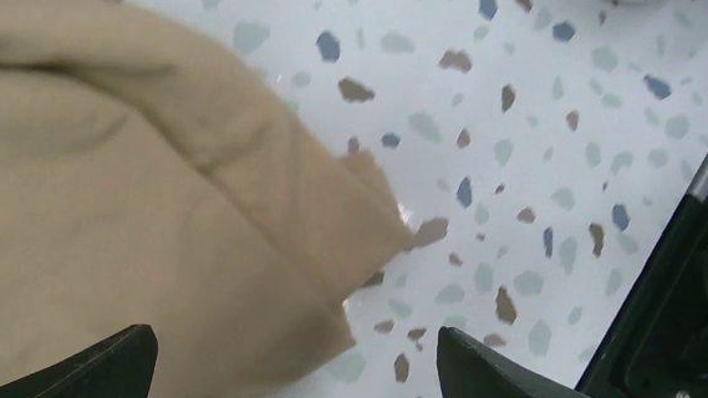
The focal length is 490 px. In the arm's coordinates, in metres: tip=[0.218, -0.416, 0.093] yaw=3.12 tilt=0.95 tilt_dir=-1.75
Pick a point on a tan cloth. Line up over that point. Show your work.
Tan cloth: at (112, 178)
Spot straight below the gripper: (268, 327)
Gap right in the image ~ -0.066 m
Gap up in the image ~ 0.062 m
Image right, in the arm's axes = (cos(yaw), sin(yaw)) = (cos(3.12), sin(3.12)) = (-1.000, 0.022)
Image up, in the arm's axes = (-sin(yaw), cos(yaw)) = (-0.022, -1.000)
Move = gap right * image right + gap up * image up = -0.066 * (-1.000, 0.022) + 0.062 * (-0.022, -1.000) = (0.065, -0.063) m
New position = tip + move = (0.218, -0.416) + (0.065, -0.063) = (0.283, -0.479) m
Distance to move = sqrt(0.065**2 + (-0.063)**2) = 0.091 m
Already lined up (within 0.02 m)? 0.091 >= 0.02, so no
